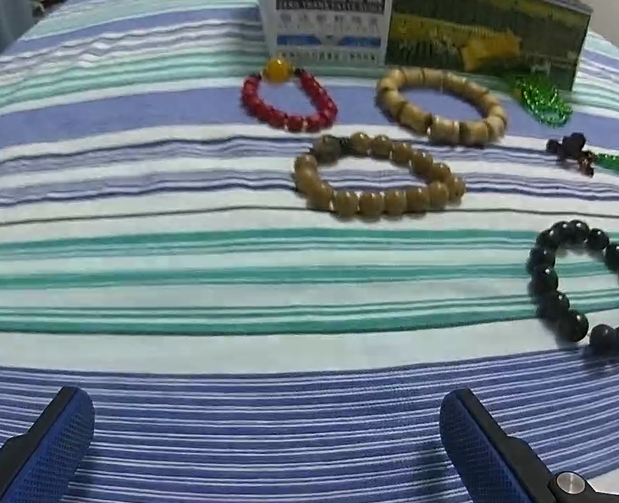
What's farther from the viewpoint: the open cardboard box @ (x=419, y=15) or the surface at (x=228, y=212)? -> open cardboard box @ (x=419, y=15)
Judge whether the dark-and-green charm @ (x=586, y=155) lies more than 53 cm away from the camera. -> Nope
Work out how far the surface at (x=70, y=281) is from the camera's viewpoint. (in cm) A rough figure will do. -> 15
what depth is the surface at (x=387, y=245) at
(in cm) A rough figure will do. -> 17
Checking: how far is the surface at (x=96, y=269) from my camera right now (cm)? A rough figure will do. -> 16
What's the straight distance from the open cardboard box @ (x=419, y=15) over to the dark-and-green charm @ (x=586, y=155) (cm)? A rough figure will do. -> 15
